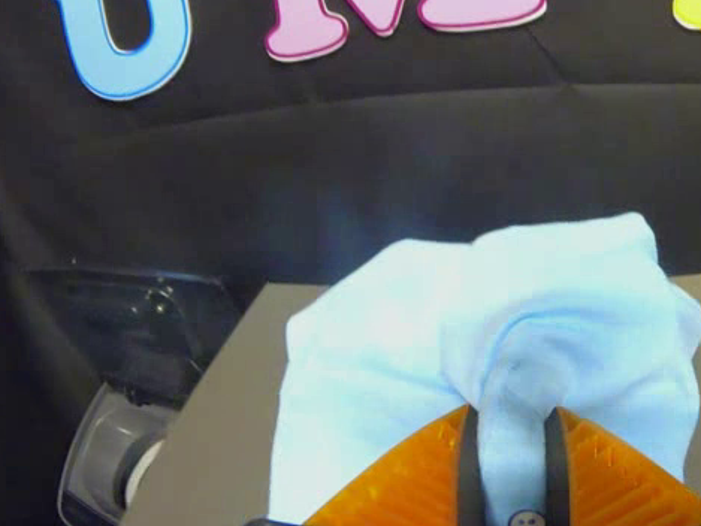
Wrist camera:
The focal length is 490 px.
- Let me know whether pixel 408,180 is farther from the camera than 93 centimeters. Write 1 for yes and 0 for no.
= 0
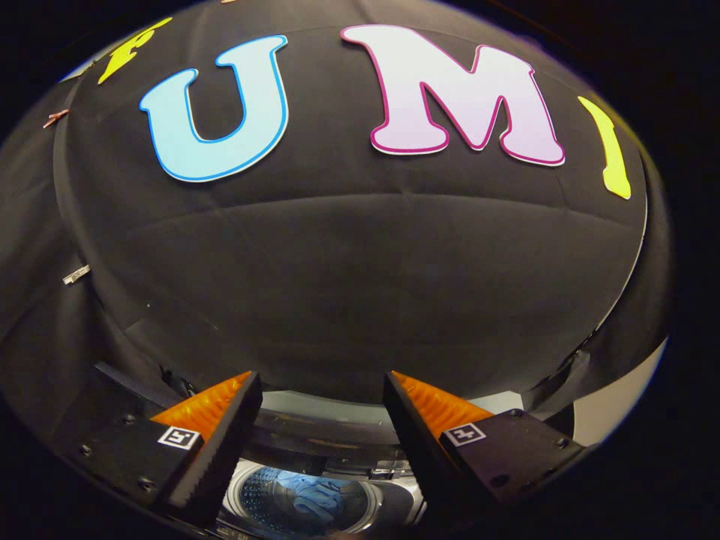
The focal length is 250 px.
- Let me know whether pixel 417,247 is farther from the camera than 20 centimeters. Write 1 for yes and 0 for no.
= 1
